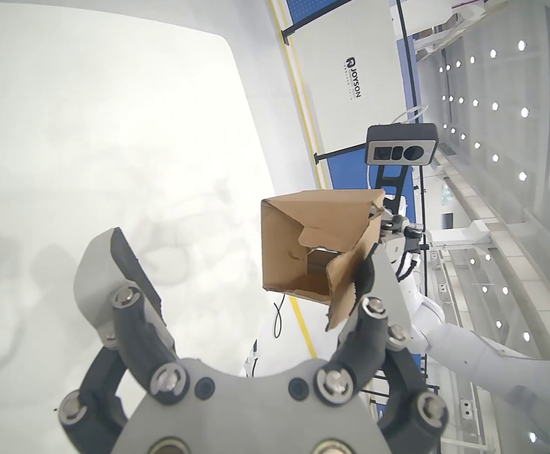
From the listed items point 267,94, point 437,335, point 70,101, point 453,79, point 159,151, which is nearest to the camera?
point 70,101

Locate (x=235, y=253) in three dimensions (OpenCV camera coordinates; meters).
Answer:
(-0.078, 0.053, 0.430)

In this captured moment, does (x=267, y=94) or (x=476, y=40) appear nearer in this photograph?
(x=267, y=94)

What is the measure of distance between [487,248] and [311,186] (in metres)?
5.207

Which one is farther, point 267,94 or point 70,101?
point 267,94

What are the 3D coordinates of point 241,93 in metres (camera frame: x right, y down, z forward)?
(-0.076, -0.302, 0.493)

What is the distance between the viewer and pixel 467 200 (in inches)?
222.22

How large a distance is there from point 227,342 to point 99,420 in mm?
373

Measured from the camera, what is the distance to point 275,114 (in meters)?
2.123

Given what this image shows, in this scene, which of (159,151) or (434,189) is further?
(434,189)

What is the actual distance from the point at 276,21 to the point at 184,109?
294.3 cm

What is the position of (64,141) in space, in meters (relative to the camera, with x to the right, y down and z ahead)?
(-0.209, -0.087, 0.193)

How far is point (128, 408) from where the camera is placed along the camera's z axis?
0.219m

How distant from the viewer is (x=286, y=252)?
184 mm

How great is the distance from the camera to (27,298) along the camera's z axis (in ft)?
0.505

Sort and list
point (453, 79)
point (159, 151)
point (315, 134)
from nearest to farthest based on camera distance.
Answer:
point (159, 151) → point (315, 134) → point (453, 79)

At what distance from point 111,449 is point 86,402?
1.6cm

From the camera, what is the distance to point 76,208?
0.198 meters

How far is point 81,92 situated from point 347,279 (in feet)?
1.033

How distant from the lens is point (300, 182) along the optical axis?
255.1 cm

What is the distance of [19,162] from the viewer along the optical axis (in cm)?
15.9

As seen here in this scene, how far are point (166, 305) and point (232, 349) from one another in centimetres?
18.8

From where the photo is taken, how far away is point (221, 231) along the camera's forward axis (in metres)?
0.400
